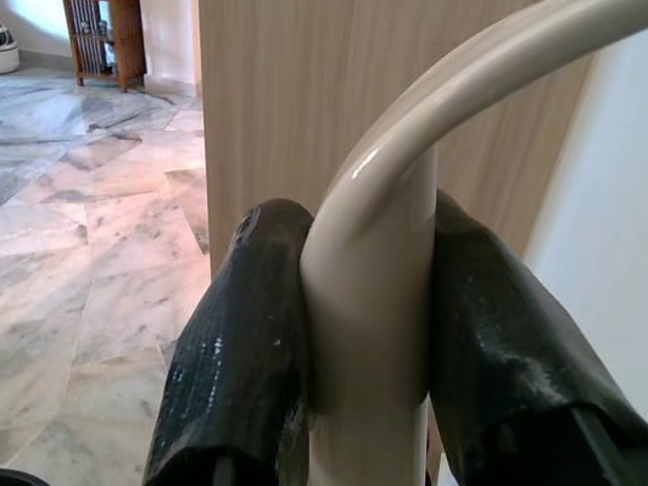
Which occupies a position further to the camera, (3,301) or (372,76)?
(3,301)

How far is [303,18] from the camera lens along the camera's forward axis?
1.725 ft

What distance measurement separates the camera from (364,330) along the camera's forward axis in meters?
0.07

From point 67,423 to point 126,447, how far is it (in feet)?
0.41

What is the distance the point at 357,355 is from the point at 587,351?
30 mm

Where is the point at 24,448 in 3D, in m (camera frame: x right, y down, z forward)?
(-0.512, 0.352, 0.829)

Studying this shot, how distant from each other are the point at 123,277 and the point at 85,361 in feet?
0.90

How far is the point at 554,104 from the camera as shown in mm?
493

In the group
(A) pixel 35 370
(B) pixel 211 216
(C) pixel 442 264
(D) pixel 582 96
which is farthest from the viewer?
(A) pixel 35 370

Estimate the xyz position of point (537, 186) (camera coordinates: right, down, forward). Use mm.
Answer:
(231, -61, 545)

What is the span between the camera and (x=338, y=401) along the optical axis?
0.252 ft

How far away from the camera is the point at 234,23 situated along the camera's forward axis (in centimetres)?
55.1

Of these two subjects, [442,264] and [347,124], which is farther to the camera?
[347,124]

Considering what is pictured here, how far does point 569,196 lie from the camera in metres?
0.50

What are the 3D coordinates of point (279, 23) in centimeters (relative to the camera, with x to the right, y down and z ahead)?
(-4.9, -24.3, 53.6)

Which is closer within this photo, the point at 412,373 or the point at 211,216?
the point at 412,373

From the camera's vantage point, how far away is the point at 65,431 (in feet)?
2.82

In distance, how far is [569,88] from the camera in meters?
0.48

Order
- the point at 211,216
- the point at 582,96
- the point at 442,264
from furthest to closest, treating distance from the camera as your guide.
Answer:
the point at 211,216, the point at 582,96, the point at 442,264

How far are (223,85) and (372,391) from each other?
1.893 ft

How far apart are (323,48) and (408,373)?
1.696 feet

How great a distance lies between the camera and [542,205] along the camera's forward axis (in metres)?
0.55

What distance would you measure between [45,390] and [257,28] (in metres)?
0.79
